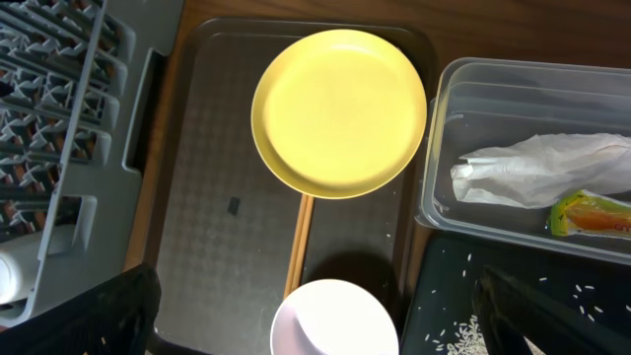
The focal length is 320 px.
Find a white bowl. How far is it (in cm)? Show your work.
Position in the image: (331, 319)
Edge pixels: (274, 317), (388, 317)
Size in pixels = 388 − 274 = 114 px
Physical size ≈ 10.9 cm
Distance = focal length × physical size ÷ size in pixels = 320 × 10.9 ÷ 114 = 30.6 cm
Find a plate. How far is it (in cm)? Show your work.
Position in the image: (340, 104)
Edge pixels: (251, 113), (426, 113)
Size in pixels = 426 − 251 = 175 px
Physical size ≈ 18.8 cm
Distance = focal length × physical size ÷ size in pixels = 320 × 18.8 ÷ 175 = 34.4 cm
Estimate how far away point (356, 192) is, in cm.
33.3
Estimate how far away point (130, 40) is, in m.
0.35
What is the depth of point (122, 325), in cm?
8.0
